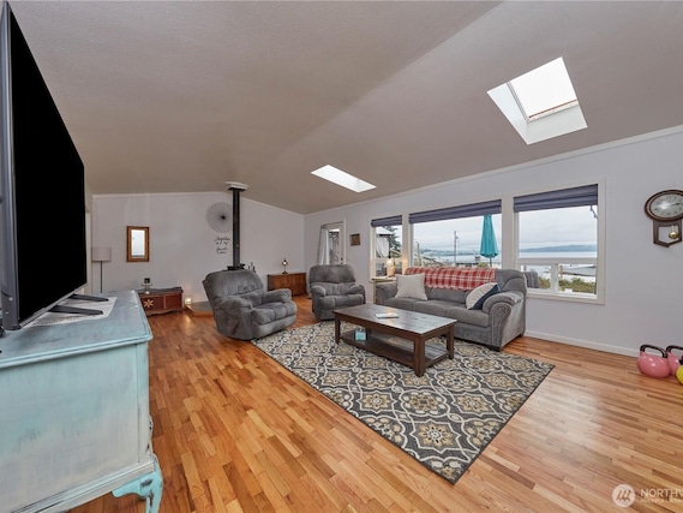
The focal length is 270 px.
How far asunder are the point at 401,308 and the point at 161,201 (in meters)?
5.12

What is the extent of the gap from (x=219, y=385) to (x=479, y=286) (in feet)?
10.1

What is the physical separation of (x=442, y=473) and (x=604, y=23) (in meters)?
2.76

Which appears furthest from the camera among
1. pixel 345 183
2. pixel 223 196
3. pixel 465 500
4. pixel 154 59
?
pixel 223 196

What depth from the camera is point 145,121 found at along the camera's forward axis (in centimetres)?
255

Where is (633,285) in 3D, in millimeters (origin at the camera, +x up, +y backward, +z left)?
(-291, -2782, -2938)

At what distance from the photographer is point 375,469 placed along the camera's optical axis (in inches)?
55.3

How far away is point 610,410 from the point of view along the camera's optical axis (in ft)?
6.18

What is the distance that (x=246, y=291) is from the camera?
382 cm

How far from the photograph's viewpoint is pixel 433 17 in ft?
5.34

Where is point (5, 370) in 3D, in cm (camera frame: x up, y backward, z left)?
(-30, -70, 88)

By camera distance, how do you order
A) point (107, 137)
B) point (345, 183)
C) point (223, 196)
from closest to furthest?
point (107, 137)
point (345, 183)
point (223, 196)

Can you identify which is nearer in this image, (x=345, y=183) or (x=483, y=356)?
(x=483, y=356)

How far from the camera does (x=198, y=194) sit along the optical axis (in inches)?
227

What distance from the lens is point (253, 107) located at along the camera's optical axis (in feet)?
8.21

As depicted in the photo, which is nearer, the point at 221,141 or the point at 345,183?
the point at 221,141

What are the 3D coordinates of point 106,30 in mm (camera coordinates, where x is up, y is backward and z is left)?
(1244, -1483, 1299)

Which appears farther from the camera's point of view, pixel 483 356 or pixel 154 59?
pixel 483 356

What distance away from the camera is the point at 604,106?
239 centimetres

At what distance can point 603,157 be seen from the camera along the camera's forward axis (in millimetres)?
2922

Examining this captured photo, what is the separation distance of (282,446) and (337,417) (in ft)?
1.33

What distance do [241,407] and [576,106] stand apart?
4.05m

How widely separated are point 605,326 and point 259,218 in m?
6.21
